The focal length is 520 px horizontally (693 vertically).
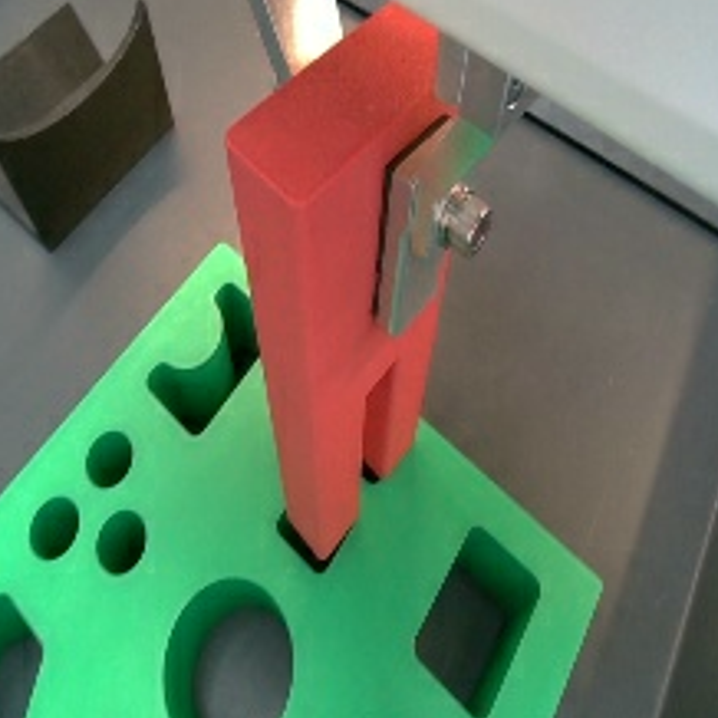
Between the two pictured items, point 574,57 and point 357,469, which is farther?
point 357,469

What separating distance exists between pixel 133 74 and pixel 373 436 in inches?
10.29

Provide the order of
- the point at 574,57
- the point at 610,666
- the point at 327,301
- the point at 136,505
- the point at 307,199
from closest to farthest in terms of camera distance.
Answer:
the point at 574,57 < the point at 307,199 < the point at 327,301 < the point at 136,505 < the point at 610,666

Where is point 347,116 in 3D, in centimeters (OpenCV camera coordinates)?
(-0.3, -3.8, 11.0)

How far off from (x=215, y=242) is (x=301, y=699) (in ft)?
0.756

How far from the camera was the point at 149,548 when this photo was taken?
0.220 metres

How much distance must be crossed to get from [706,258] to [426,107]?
1.086ft

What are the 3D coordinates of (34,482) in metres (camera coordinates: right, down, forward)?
(-0.149, 0.043, 0.227)

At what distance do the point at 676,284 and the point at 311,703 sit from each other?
30.8 cm

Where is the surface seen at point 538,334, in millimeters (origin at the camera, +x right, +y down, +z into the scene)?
(113, -12, 332)

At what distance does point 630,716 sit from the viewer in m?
0.252

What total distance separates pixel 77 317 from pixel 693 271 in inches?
16.03

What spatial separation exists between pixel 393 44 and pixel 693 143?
0.074m

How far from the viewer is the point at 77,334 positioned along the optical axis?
315 mm

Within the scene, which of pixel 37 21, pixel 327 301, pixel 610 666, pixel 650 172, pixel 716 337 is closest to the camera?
pixel 327 301

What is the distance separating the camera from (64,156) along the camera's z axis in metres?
0.317

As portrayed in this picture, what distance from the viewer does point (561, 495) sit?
292 millimetres

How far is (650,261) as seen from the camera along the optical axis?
358mm

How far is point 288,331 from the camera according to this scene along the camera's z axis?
130 mm

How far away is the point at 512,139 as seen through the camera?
39.6 cm

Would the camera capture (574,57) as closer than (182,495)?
Yes

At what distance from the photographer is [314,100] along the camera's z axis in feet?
0.366

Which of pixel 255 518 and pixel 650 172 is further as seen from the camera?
pixel 650 172
